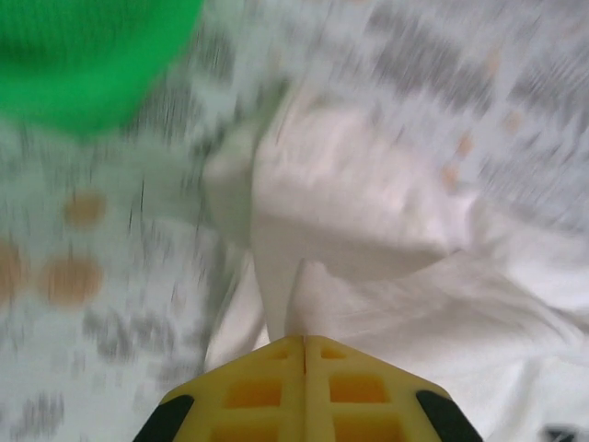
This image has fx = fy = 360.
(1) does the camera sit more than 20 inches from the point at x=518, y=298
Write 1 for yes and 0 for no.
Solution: 0
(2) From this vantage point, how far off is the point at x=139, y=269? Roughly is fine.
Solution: approximately 8 inches
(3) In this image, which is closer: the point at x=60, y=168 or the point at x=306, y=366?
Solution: the point at x=306, y=366
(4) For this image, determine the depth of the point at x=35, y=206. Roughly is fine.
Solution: approximately 8 inches
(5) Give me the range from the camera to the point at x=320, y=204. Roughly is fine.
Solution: approximately 9 inches
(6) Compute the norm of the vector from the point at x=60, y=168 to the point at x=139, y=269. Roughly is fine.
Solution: approximately 3 inches
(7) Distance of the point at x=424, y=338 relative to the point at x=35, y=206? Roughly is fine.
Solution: approximately 9 inches
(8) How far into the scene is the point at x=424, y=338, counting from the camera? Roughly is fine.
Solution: approximately 8 inches
